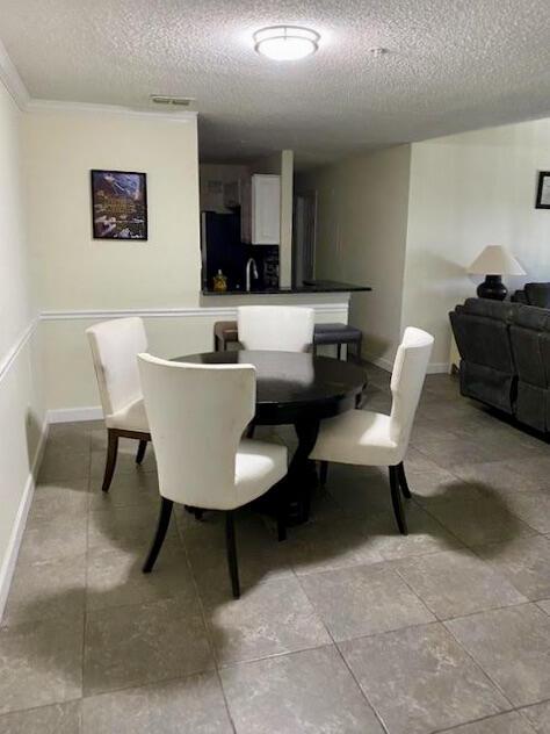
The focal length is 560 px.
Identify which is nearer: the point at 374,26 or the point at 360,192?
the point at 374,26

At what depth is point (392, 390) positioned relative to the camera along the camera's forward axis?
2525 millimetres

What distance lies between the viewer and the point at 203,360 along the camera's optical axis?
304 cm

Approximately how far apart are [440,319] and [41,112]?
3.95 meters

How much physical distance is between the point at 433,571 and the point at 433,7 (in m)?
2.22

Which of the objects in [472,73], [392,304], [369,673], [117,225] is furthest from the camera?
[392,304]

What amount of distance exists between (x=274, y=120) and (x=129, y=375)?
2302mm

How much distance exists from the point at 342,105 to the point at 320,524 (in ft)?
8.74

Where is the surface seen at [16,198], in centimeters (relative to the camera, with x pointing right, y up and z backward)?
(-150, 98, -327)

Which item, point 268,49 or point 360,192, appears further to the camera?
point 360,192

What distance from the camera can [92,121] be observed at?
12.6ft

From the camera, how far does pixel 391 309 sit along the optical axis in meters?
5.78

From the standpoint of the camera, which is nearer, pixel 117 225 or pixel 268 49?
pixel 268 49

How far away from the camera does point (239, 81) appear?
314cm

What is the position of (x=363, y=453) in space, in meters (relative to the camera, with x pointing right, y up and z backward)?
(0.41, -0.40, -2.58)

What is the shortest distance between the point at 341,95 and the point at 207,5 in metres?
1.51

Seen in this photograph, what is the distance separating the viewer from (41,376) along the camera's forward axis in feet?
12.7

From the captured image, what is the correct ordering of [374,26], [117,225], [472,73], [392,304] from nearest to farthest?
[374,26] → [472,73] → [117,225] → [392,304]

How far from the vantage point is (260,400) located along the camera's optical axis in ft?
7.73

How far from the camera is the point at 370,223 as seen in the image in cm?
617

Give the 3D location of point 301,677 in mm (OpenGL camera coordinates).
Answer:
(82, -972, -1767)

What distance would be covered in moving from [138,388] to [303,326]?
1.17 metres

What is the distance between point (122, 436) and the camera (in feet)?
9.73
